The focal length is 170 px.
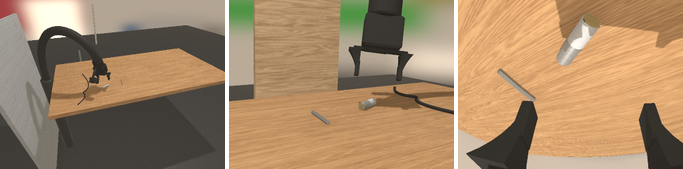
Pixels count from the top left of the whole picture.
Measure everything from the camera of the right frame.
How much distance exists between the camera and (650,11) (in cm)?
10.3

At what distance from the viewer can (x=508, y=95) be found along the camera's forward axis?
0.849 feet

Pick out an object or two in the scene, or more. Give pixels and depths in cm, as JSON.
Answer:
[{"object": "battery", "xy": [578, 39], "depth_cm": 12.0}]

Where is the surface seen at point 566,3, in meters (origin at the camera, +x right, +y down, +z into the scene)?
(-0.004, -0.056, 0.112)

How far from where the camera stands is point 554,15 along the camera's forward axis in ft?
0.401

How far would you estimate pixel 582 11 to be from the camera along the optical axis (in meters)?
0.115

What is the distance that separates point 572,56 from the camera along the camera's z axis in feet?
0.450

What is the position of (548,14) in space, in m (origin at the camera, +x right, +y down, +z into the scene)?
(-0.017, -0.052, 0.122)

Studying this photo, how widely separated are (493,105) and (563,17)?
257 millimetres

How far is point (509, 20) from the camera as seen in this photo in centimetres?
13.3

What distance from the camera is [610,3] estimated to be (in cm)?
10.6

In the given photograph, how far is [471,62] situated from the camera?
0.653ft
